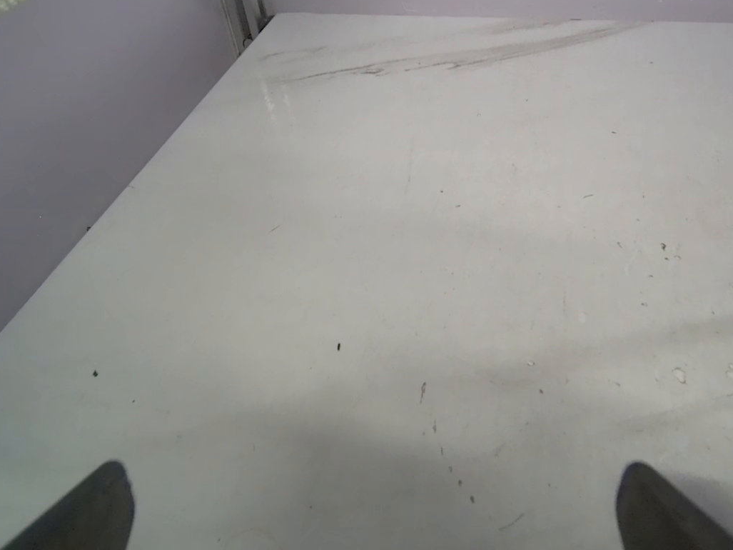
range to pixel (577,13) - 0.376 m.
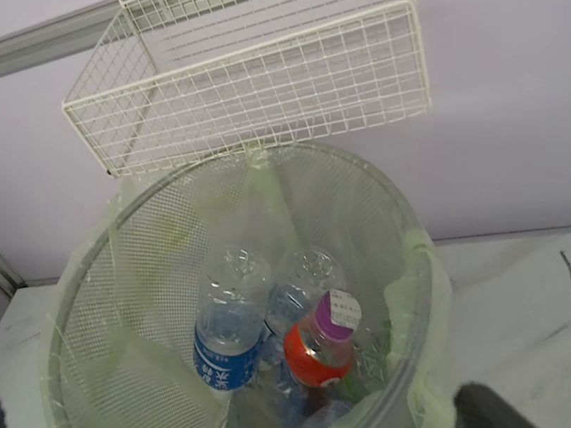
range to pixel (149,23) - 0.447 m.
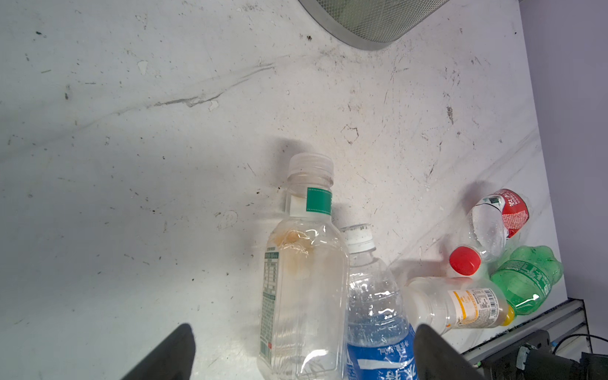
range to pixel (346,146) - 0.285 m.
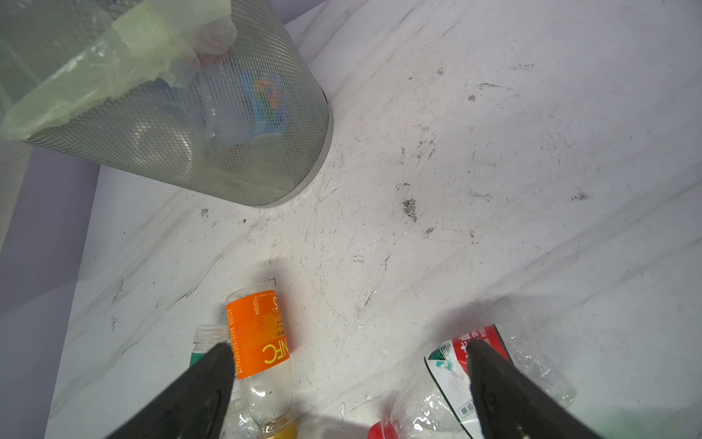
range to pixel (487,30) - 0.301 m.
